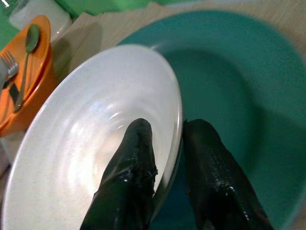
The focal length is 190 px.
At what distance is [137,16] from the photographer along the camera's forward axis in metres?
0.28

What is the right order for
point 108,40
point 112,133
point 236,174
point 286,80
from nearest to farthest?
1. point 236,174
2. point 286,80
3. point 112,133
4. point 108,40

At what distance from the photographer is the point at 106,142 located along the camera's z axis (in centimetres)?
17.4

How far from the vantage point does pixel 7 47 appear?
0.36 metres

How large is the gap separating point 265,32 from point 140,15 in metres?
0.19

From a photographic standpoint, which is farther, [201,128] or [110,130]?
[110,130]

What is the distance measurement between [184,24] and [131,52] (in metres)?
0.07

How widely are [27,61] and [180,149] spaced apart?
0.30 metres

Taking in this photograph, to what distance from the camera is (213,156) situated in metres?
0.07

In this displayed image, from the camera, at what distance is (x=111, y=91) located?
0.17 metres

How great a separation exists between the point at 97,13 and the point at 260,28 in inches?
12.97

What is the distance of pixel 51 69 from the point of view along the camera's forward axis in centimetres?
27.8

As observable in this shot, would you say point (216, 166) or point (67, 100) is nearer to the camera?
point (216, 166)

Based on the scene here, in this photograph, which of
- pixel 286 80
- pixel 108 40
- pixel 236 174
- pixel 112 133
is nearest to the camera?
pixel 236 174

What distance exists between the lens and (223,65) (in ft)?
0.49

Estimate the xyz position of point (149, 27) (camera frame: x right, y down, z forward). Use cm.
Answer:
(-0.3, -9.1, 20.7)

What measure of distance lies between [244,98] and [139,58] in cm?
7.5

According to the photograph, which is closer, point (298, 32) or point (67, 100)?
point (298, 32)

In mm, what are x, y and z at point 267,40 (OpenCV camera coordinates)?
(79, -49, 132)

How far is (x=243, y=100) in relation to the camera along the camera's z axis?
127 mm

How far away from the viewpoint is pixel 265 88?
119 mm

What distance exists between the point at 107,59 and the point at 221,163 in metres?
0.12

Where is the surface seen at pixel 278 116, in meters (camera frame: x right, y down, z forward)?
(0.070, 0.002, 0.108)
